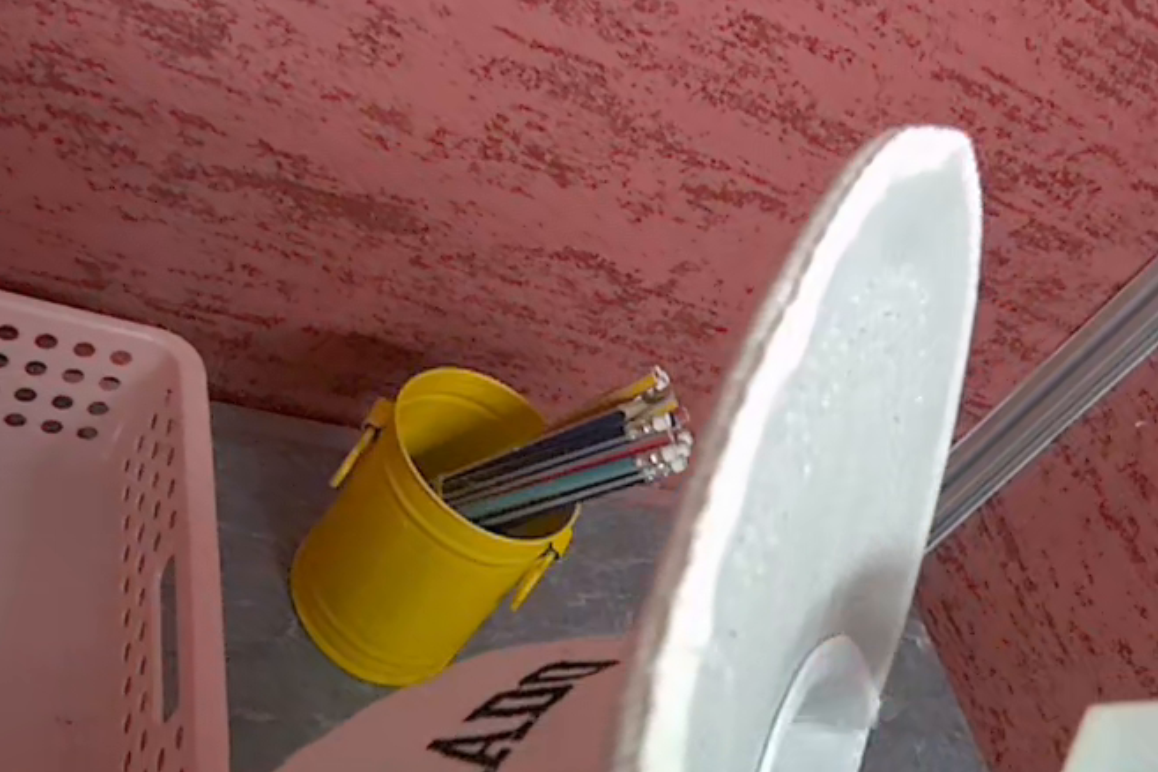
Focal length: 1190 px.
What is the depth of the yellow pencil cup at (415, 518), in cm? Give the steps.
Physical span: about 9.2 cm
Edges: (347, 457), (504, 598)
Apparent span = sqrt((504 - 347)^2 + (598 - 457)^2) = 211 px
Distance from the camera = focal length * physical span / apparent span = 1190 * 9.2 / 211 = 51.9 cm
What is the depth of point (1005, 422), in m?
0.885
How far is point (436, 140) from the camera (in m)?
0.561
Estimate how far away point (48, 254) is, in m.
0.546
